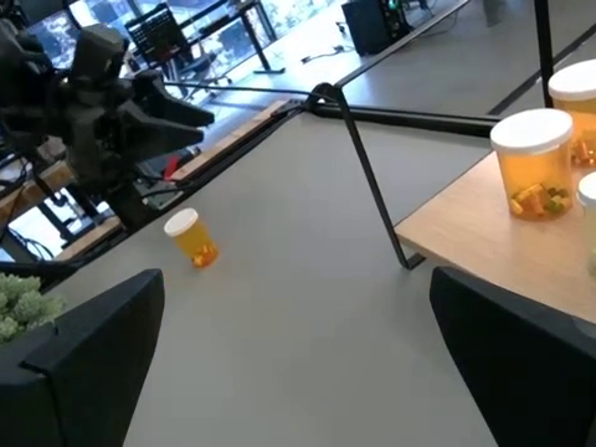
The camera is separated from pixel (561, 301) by 24.8 cm.
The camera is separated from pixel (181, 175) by 74.0 cm.
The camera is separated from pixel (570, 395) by 7.0 cm.
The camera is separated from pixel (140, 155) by 38.0 cm.
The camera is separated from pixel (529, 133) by 27.0 cm.
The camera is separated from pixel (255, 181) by 64.2 cm.
